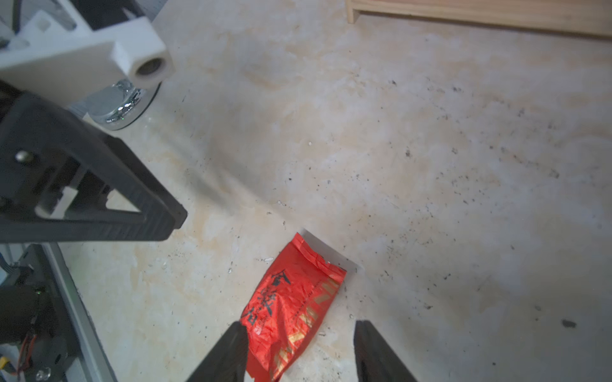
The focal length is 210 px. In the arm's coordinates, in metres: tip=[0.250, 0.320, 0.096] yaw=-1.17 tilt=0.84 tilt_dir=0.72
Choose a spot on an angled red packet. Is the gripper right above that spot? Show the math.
Angled red packet: at (298, 287)
Spot straight below the gripper: (337, 305)
Offset right in the picture: about -0.024 m
Offset up in the picture: about 0.012 m
Picture right, in the arm's axes = (cos(yaw), sin(yaw)) = (cos(-1.17), sin(-1.17)) = (0.390, -0.921)
Picture up, in the arm's axes = (-sin(yaw), cos(yaw)) = (0.921, 0.390)
Move = offset right * picture right + offset up * picture up = -0.024 * (0.390, -0.921) + 0.012 * (0.921, 0.390) = (0.002, 0.027) m
Goal = tip + move = (0.250, 0.320) + (0.002, 0.027) = (0.252, 0.347) m
Length of the move = sqrt(0.002^2 + 0.027^2) = 0.027 m
Lined up (within 0.02 m)? 0.027 >= 0.02, so no
